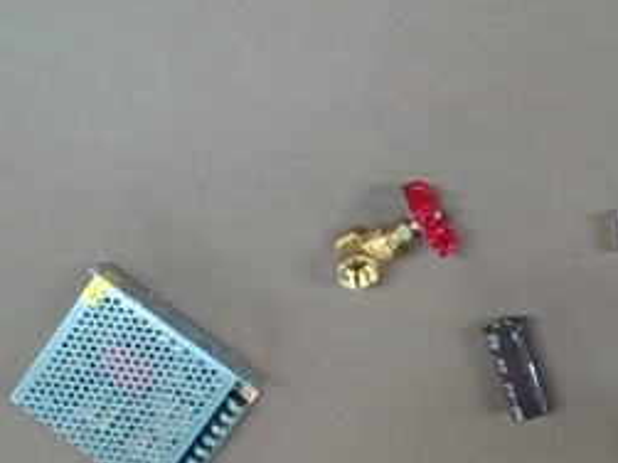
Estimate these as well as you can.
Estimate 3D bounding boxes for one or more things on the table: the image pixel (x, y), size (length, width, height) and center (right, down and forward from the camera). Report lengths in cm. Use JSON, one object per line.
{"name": "brass valve", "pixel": [360, 252], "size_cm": [7.4, 4.5, 4.6], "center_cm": [5.0, 0.2, 59.5]}

